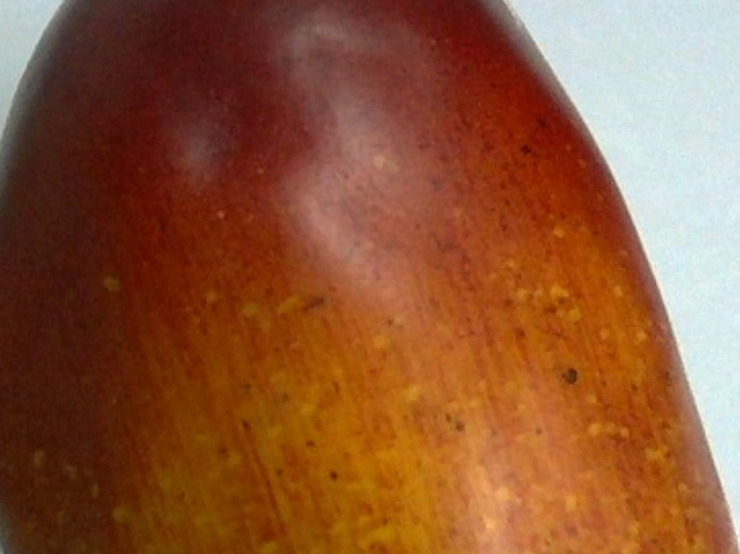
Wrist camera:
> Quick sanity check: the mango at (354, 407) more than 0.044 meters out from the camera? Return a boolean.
True
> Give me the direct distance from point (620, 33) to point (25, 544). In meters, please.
About 0.123 meters.
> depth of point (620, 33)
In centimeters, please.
About 14.4 centimeters.
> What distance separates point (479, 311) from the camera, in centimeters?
About 6.1 centimeters.
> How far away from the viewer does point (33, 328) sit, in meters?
About 0.063 meters.
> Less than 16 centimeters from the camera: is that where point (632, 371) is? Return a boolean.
True
